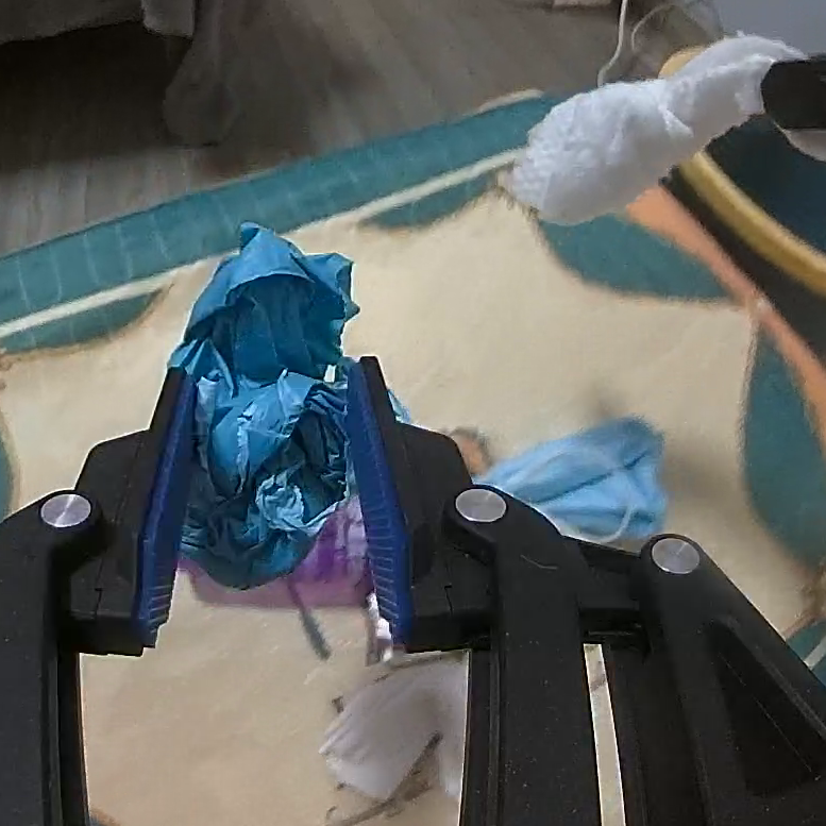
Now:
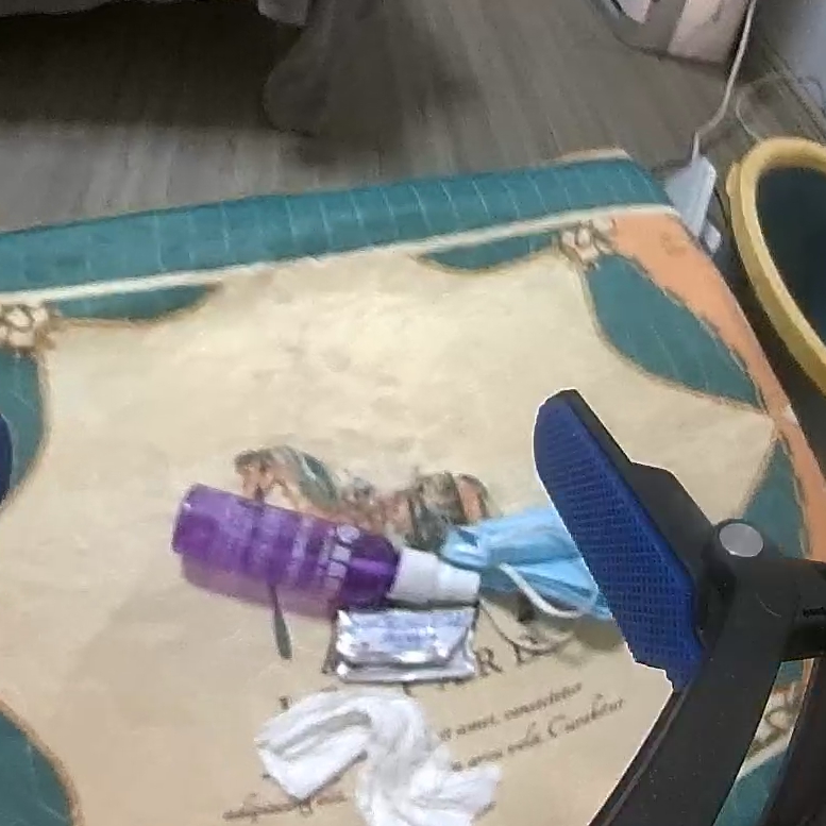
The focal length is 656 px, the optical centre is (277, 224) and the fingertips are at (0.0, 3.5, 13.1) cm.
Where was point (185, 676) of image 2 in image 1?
[229, 700]
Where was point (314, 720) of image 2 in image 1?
[375, 713]
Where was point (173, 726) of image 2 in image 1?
[230, 756]
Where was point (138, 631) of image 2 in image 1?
[167, 665]
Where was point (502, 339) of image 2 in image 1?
[461, 287]
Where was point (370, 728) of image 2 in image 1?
[437, 706]
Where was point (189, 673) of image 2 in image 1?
[232, 696]
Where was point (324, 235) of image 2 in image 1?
[260, 221]
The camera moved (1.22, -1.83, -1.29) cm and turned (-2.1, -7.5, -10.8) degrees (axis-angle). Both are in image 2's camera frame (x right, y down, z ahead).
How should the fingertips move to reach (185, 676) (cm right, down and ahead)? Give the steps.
Match in image 1: (229, 700)
Lens distortion: too large to triangulate
Depth by eye ~ 21.6 cm
Right of the camera ~ -3.7 cm
Down from the camera ~ 18.2 cm
From the fingertips = (right, down, depth) - fingertips = (-3.7, 18.2, 21.6) - (0.0, 3.5, 13.1) = (-3.7, 14.7, 8.5) cm
Between the fingers? no
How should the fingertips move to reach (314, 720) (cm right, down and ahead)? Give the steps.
Match in image 1: (375, 713)
Lens distortion: too large to triangulate
Depth by eye ~ 19.5 cm
Right of the camera ~ 1.4 cm
Down from the camera ~ 18.7 cm
From the fingertips = (right, down, depth) - fingertips = (1.4, 18.7, 19.5) - (0.0, 3.5, 13.1) = (1.4, 15.2, 6.4) cm
Between the fingers? no
